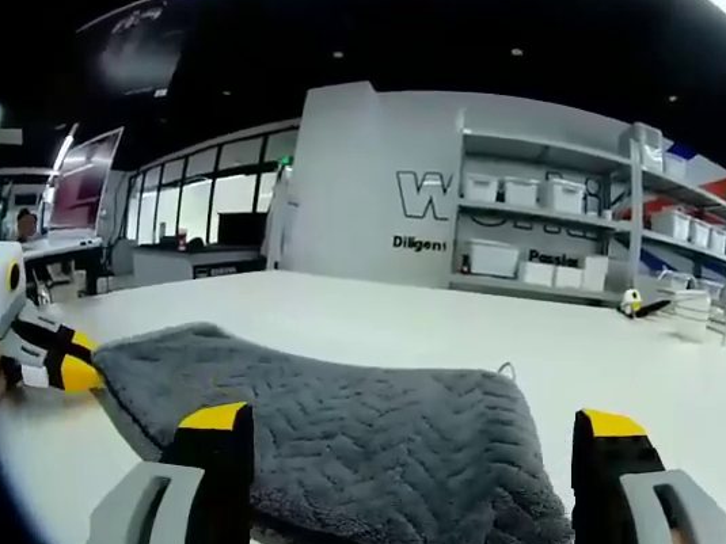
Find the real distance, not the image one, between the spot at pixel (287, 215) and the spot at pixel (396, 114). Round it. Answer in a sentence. The spot at pixel (287, 215) and the spot at pixel (396, 114) sit about 1.5 m from each other.
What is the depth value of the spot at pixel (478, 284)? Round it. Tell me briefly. The spot at pixel (478, 284) sits 2.1 m from the camera.
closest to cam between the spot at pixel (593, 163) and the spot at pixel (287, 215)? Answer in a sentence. Out of the spot at pixel (593, 163) and the spot at pixel (287, 215), closest to the camera is the spot at pixel (593, 163).
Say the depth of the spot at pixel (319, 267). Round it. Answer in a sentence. The image puts the spot at pixel (319, 267) at a depth of 2.9 m.
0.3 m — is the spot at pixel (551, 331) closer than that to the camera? no
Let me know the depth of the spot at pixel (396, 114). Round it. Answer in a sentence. The spot at pixel (396, 114) is at a depth of 2.6 m.
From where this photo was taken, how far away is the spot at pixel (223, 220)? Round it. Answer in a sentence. The spot at pixel (223, 220) is at a depth of 4.0 m.
